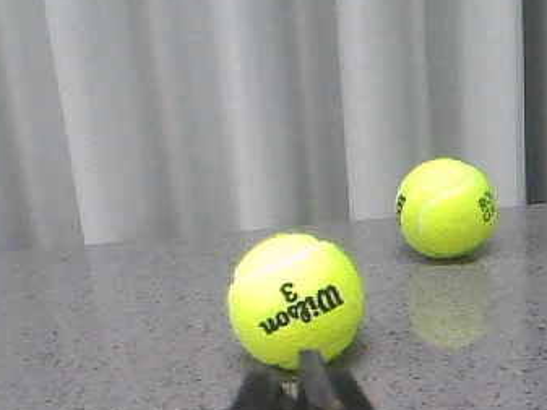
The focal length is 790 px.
distance from camera to the point at <255, 198> (m)?
0.662

From where this photo was taken, how far away is the point at <534, 68> (m)?
0.651

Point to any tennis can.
Not found.

What distance is the yellow-green Wilson ball at <296, 298> from the camera at (m)?
0.367

